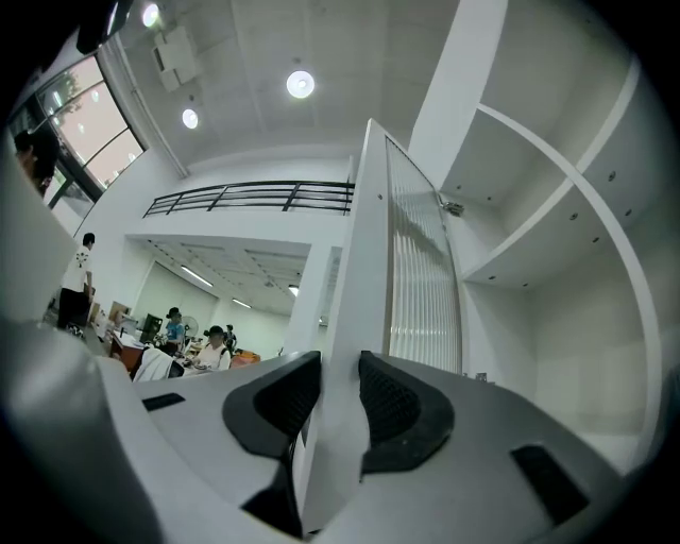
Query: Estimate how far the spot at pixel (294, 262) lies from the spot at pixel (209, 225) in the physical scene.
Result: around 4.7 feet
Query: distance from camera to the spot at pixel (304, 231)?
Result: around 5.6 feet
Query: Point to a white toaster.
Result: no white toaster in this image
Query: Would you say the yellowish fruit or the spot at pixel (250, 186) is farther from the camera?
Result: yellowish fruit not found
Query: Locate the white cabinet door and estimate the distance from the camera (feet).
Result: (366, 255), 0.4 feet
